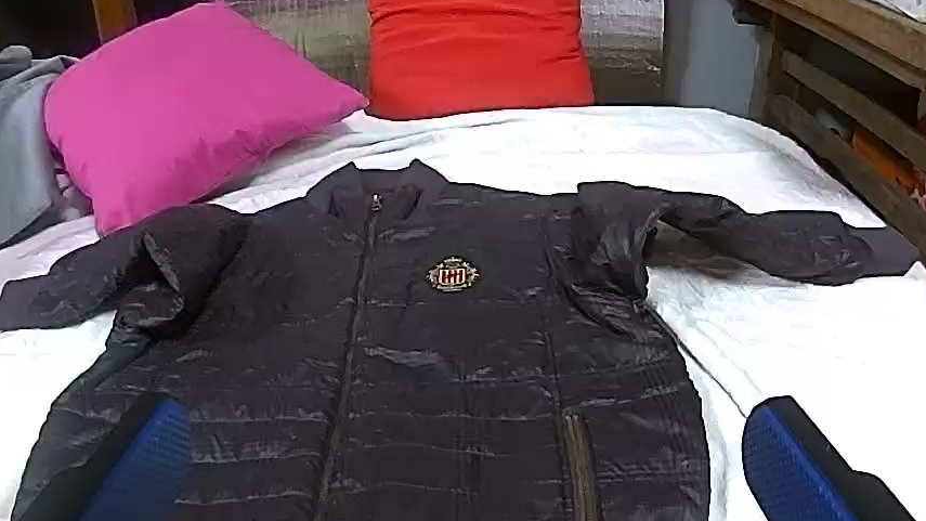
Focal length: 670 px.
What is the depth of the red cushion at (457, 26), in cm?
127.9
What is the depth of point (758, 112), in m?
1.39
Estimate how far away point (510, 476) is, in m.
0.42
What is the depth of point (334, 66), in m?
1.43
